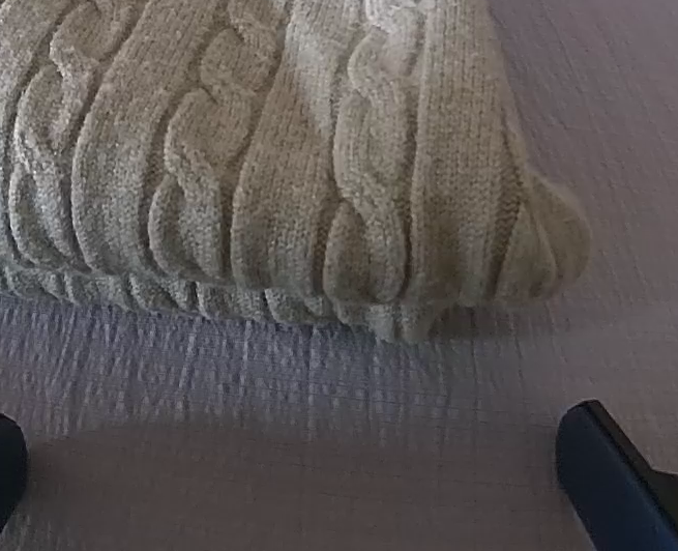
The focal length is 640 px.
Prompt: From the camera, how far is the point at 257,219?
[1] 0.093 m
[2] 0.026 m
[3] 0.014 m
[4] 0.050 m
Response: [1] 0.093 m

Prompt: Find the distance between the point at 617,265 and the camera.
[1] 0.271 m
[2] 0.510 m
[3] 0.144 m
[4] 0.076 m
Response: [3] 0.144 m

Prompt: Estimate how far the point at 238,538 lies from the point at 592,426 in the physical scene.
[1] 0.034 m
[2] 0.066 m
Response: [2] 0.066 m

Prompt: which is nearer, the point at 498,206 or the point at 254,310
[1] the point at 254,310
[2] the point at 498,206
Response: [2] the point at 498,206

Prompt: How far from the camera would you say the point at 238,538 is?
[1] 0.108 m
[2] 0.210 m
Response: [1] 0.108 m

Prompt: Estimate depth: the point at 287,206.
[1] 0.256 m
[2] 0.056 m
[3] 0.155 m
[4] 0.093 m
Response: [4] 0.093 m

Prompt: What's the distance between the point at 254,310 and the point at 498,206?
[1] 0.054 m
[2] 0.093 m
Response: [1] 0.054 m

